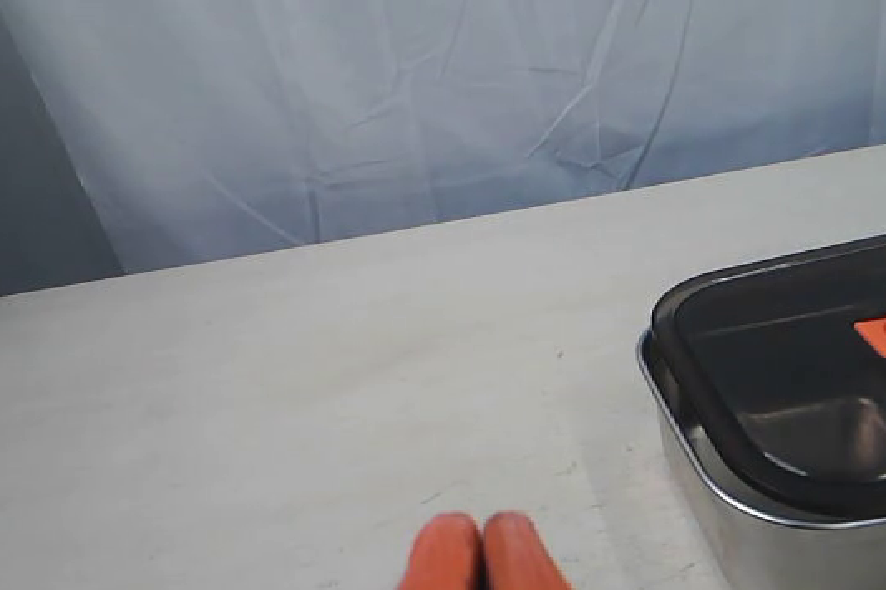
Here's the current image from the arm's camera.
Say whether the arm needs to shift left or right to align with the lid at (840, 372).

right

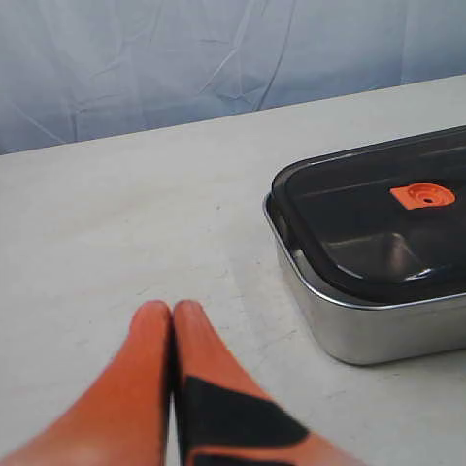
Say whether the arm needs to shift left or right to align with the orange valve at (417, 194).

right

